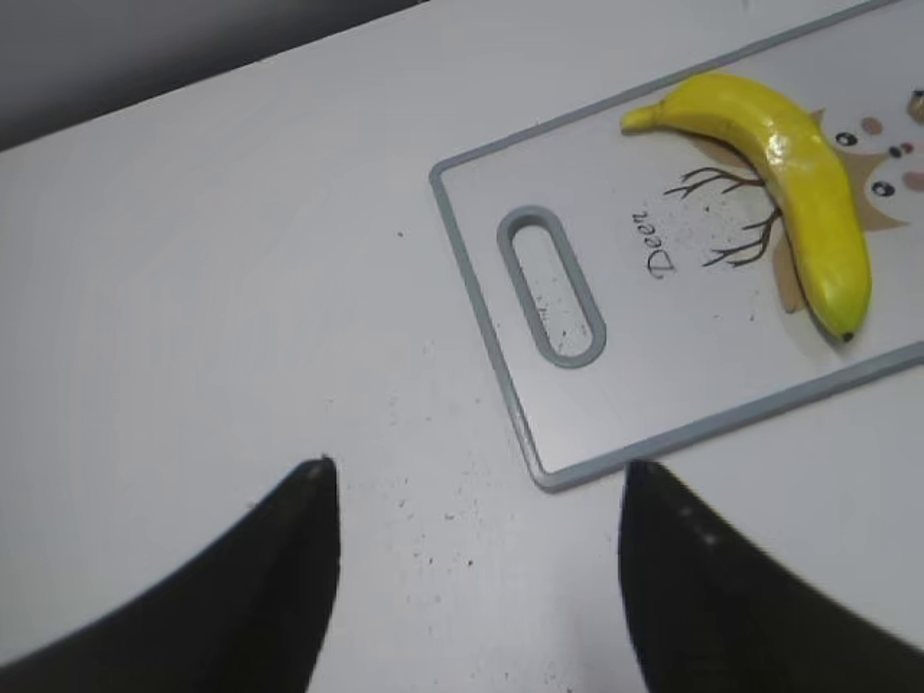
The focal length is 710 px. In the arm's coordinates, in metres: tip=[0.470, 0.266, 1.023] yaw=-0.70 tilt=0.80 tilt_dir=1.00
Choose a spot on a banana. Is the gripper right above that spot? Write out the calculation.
Banana: pixel (732, 109)
Where the gripper would land: (538, 609)
Error right in the image ≈ 0.121 m
Error up in the image ≈ 0.263 m
Image right, in the arm's axes = (cos(yaw), sin(yaw)) = (cos(-0.70), sin(-0.70)) = (0.765, -0.644)
Image up, in the arm's axes = (-sin(yaw), cos(yaw)) = (0.644, 0.765)
Move = error right × image right + error up × image up = 0.121 × (0.765, -0.644) + 0.263 × (0.644, 0.765) = (0.262, 0.123) m
Target = tip + move = (0.470, 0.266) + (0.262, 0.123) = (0.732, 0.389) m
Distance to move = √(0.262² + 0.123²) = 0.289 m
Lined up (within 0.02 m)? 0.289 ≥ 0.02, so no
